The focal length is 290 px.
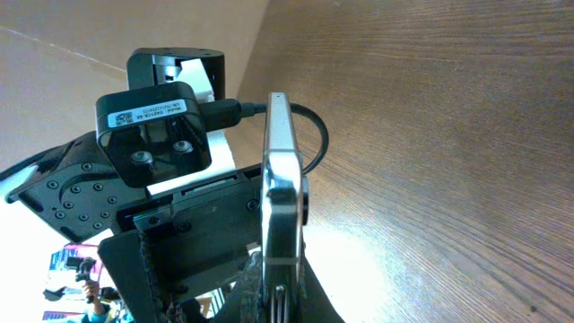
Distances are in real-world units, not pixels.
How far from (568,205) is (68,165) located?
32.9cm

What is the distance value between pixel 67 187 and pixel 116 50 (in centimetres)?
67.9

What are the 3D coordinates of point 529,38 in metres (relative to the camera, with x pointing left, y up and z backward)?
(-0.194, 0.097, -0.229)

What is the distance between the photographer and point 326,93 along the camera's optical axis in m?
0.458

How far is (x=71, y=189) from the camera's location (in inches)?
7.74

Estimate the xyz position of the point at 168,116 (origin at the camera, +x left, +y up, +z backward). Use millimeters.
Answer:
(48, 18, -121)

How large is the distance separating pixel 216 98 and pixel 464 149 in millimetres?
214

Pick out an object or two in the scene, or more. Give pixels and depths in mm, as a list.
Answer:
- phone [282,179]: 64 mm

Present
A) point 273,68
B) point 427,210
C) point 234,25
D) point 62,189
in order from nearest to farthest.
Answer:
point 62,189, point 427,210, point 273,68, point 234,25

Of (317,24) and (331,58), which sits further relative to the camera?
(317,24)

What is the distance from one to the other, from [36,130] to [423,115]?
0.886 meters

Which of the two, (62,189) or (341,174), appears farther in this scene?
(341,174)

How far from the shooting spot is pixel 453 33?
0.945ft

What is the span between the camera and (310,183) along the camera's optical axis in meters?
0.436

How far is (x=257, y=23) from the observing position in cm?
83.3

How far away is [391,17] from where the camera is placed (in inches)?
14.55

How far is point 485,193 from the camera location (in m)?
0.230

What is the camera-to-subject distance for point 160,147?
131mm
